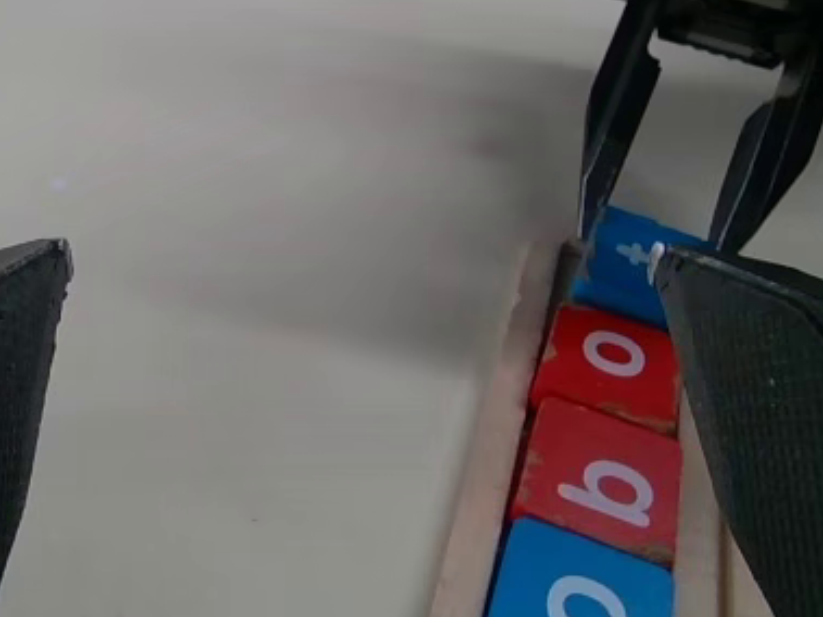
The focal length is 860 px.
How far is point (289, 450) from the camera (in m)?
0.191
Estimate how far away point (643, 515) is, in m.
0.173
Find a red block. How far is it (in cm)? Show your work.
Location: (600, 476)
Opposite edges: (526, 455), (679, 503)
Size in pixels = sqrt((679 - 526)^2 + (503 - 455)^2) = 160 px
True size ≈ 3.2 cm
Depth = focal length * true size / size in pixels = 860 * 3.2 / 160 = 17.2 cm
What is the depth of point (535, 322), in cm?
22.0
